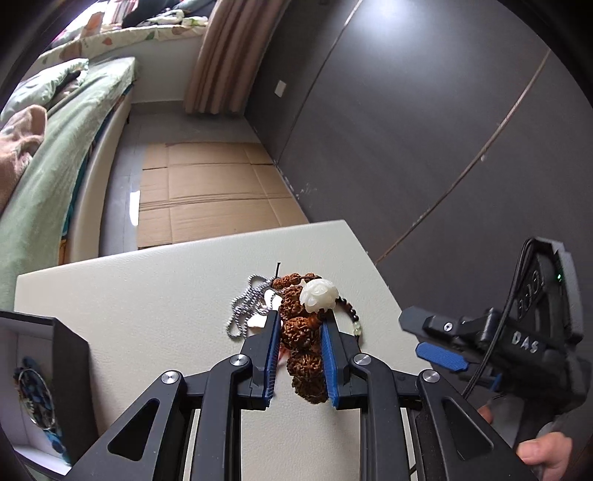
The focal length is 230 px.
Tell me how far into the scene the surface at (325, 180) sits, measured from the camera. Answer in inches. 33.2 inches, roughly.
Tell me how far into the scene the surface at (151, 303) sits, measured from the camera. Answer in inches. 6.4 inches, roughly.
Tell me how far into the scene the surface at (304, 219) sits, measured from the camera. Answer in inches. 37.9 inches, roughly.
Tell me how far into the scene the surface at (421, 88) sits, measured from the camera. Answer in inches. 17.0 inches, roughly.
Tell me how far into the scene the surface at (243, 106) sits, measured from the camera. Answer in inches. 50.9 inches, roughly.
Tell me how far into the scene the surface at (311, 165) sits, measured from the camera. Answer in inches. 35.1 inches, roughly.
